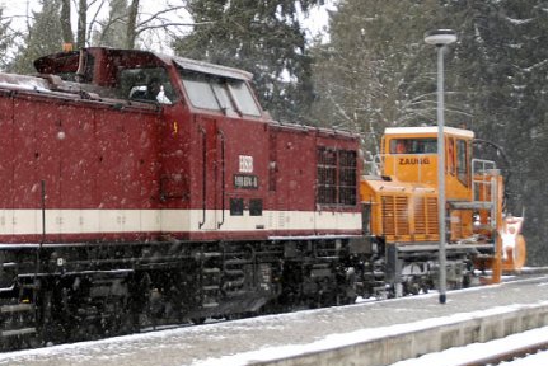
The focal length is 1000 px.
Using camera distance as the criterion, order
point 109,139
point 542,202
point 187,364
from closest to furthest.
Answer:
point 187,364 < point 109,139 < point 542,202

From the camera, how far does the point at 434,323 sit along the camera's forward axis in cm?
1353

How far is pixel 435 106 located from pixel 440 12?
686 centimetres

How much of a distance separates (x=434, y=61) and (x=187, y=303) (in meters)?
33.4

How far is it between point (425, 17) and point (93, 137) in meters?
33.6

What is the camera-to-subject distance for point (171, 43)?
32541 millimetres

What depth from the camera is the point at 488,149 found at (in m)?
48.4

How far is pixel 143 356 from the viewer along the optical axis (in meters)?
10.4

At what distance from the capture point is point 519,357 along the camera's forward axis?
13557mm

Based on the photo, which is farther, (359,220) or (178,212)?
(359,220)

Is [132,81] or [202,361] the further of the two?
[132,81]

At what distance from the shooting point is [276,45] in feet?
118

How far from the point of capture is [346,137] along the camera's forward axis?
19047mm

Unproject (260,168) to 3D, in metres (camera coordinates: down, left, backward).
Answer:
(-0.23, 0.23, -15.87)

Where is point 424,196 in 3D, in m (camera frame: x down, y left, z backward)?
(0.30, -3.34, -22.69)

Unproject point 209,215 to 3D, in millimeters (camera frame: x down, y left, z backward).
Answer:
(473, 945, -14486)

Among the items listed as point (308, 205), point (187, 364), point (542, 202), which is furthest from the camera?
point (542, 202)

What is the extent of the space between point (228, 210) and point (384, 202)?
668 cm

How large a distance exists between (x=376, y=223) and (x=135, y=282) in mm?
8018

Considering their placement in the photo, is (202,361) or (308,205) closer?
(202,361)

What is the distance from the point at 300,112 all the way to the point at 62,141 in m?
31.6

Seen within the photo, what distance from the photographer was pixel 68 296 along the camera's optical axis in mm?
12621

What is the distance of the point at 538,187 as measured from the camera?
4797 centimetres
